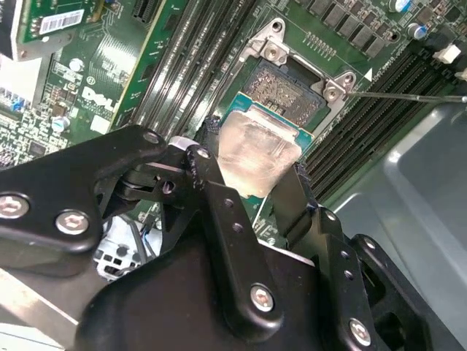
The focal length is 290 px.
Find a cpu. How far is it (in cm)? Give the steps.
Pixel: (259, 146)
Endpoints: (219, 131), (285, 170)
Size in the image = √((285 - 219)² + (170 - 131)²) = 77 px
Actual size ≈ 4.0 cm
Depth = focal length · actual size / size in the image = 290 · 4.0 / 77 = 15.1 cm
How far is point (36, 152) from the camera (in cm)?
21.5
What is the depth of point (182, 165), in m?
0.11
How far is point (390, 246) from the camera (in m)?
0.18
